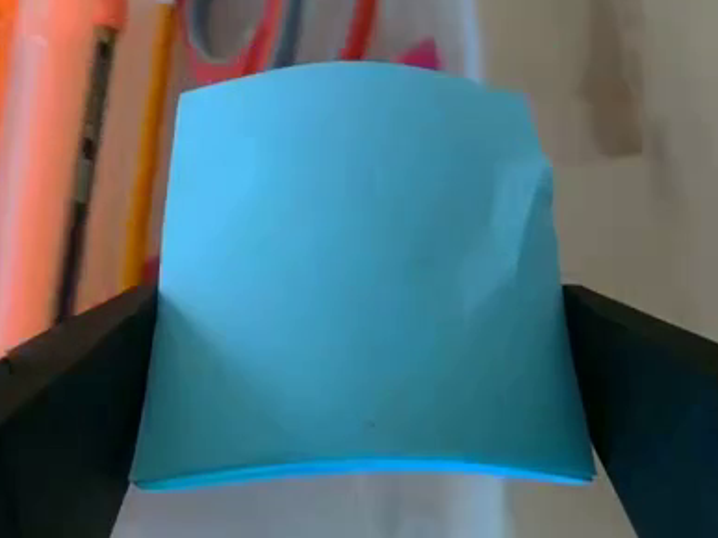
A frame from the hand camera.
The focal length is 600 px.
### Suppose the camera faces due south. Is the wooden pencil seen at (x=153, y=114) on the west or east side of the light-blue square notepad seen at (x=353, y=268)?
East.

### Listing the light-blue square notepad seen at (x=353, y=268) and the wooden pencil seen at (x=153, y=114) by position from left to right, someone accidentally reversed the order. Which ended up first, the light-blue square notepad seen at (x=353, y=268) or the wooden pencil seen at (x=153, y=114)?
The light-blue square notepad.

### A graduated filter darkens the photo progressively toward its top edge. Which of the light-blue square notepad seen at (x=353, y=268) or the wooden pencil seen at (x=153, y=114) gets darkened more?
The wooden pencil.

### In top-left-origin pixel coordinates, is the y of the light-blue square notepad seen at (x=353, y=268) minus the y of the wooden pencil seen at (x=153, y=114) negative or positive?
Positive.

